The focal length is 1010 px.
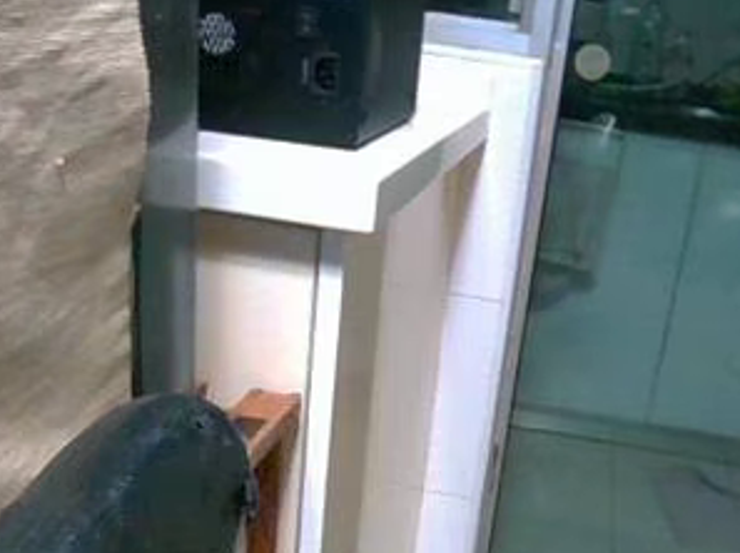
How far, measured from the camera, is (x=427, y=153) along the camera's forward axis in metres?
0.82

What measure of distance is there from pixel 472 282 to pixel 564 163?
199 mm

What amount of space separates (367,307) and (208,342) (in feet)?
0.43

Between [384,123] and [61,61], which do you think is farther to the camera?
[384,123]

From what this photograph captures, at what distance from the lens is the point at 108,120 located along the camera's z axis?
434 mm

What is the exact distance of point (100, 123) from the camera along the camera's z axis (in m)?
0.43

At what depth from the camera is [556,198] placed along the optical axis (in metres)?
1.25

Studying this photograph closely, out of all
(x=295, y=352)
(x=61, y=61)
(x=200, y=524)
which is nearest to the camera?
(x=200, y=524)

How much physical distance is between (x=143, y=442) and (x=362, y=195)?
584 mm

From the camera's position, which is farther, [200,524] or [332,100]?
[332,100]

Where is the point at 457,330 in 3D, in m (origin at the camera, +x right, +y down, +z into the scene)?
(0.106, 0.064, 1.195)

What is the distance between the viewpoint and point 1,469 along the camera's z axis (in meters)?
0.39

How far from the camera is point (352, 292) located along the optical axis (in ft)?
2.41

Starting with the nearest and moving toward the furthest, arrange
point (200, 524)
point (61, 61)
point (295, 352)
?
point (200, 524) < point (61, 61) < point (295, 352)

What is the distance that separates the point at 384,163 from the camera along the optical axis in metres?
0.73

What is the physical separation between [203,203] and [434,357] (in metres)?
0.53

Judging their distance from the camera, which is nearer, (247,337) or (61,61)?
(61,61)

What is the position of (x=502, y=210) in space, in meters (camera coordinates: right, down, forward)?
(0.154, -0.077, 1.153)

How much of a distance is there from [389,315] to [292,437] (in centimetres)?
18.9

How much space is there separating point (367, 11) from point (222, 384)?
0.953 ft

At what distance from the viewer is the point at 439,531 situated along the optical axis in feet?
4.13

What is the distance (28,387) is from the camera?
0.40 m

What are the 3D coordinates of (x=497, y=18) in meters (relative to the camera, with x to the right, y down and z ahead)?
(0.143, -0.288, 1.122)
